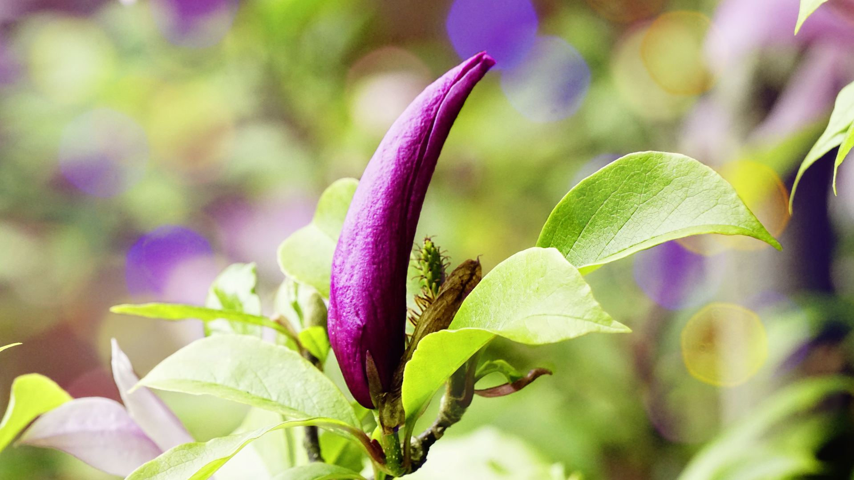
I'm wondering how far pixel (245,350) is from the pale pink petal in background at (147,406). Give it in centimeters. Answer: 4.3 cm
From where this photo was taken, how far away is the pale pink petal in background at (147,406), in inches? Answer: 6.7 in
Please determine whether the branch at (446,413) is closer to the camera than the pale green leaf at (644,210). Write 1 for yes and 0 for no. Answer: 0
